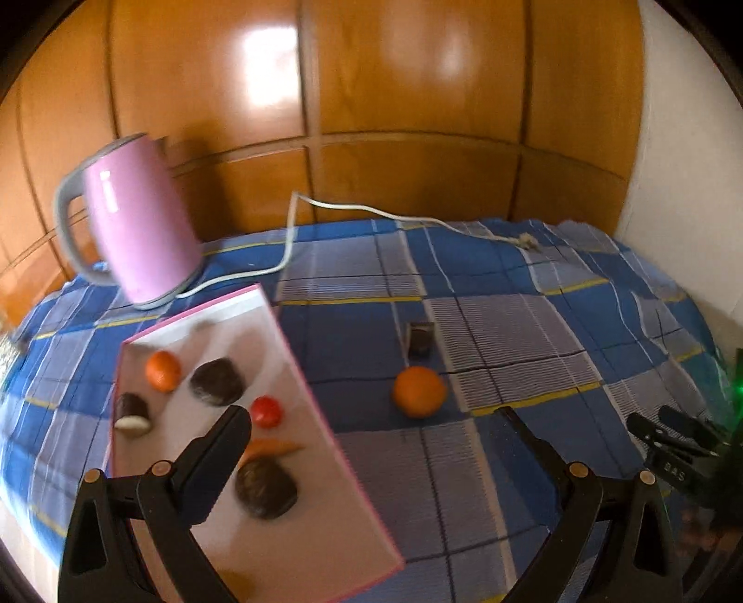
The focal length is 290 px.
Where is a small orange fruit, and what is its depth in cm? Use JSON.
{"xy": [419, 390], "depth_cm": 19.8}
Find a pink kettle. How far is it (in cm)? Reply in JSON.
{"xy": [143, 233], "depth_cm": 26.4}
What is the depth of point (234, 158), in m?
0.381
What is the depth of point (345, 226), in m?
0.442
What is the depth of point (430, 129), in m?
0.381
